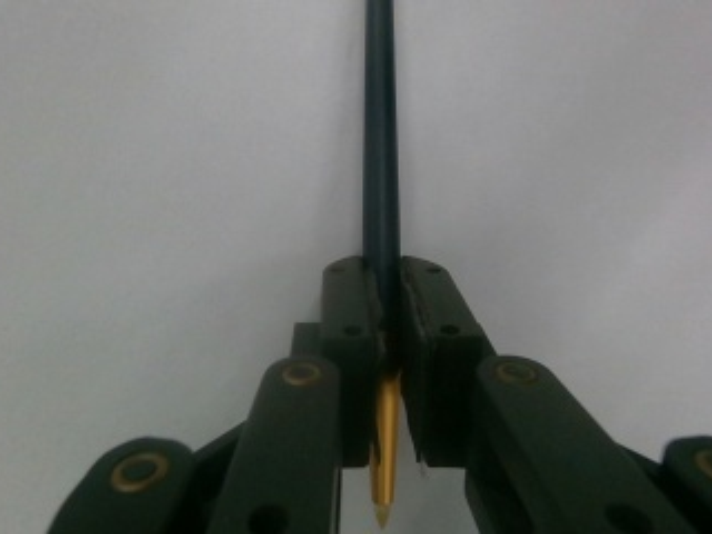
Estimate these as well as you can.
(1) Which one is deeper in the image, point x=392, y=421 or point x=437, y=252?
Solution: point x=437, y=252
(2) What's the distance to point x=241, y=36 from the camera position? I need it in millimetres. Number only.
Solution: 114
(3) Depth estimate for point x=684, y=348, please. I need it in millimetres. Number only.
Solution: 131
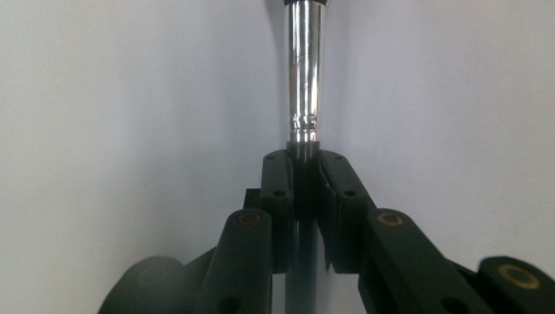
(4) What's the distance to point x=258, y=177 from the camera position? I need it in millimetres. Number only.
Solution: 117
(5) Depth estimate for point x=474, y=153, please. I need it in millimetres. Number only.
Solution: 111
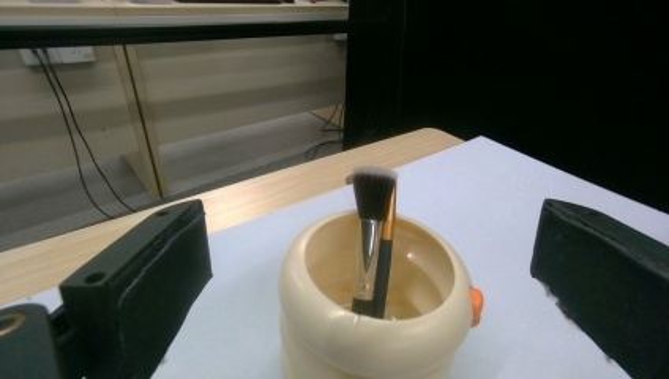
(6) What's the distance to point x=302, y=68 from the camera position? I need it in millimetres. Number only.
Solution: 1648
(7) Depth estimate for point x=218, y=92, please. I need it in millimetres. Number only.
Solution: 1414
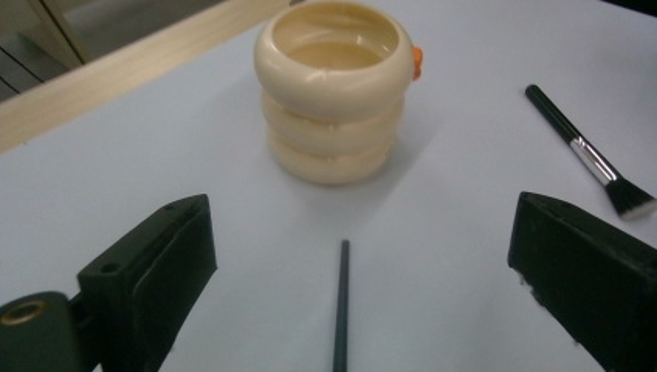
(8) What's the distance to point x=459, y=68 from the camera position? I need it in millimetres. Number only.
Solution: 349
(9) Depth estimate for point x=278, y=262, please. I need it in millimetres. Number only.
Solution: 224
